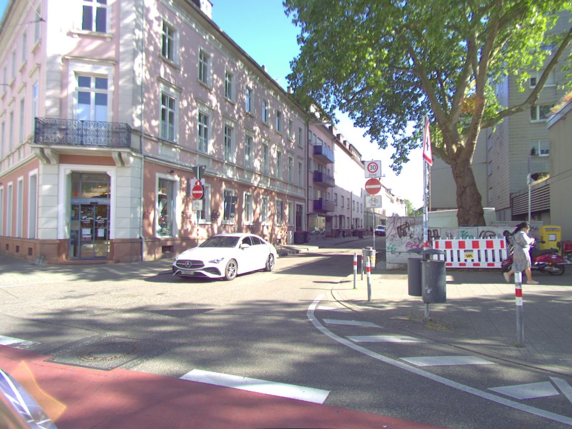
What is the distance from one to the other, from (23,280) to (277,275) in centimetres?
786

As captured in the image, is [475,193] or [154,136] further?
[475,193]

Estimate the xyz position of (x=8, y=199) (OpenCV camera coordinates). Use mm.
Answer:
(-14663, -773, 19374)

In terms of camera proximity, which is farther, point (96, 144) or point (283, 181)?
point (283, 181)

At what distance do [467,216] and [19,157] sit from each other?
74.9 ft

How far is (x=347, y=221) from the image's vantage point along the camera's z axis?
53.1m

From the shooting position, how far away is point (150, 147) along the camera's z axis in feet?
50.7

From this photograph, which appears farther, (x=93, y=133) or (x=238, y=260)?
(x=93, y=133)

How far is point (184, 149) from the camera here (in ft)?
57.1

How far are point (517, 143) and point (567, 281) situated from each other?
24040mm

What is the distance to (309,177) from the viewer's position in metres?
35.5

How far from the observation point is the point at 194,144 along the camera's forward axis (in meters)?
18.3

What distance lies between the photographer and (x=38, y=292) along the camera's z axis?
905cm

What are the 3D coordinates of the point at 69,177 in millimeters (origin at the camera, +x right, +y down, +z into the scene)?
(-8583, -1442, 14435)

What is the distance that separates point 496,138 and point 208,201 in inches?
1151

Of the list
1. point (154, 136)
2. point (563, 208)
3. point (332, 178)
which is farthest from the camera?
point (332, 178)

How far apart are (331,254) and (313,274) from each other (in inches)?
400

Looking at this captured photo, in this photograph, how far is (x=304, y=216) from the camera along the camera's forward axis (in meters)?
33.8

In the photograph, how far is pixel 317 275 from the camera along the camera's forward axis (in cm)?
1246

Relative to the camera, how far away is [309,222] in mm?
35137

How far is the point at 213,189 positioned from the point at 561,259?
15646 mm

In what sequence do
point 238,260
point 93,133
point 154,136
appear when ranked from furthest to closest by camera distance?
1. point 154,136
2. point 93,133
3. point 238,260

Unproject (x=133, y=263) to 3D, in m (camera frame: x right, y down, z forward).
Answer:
(-6.02, 1.88, 14.33)
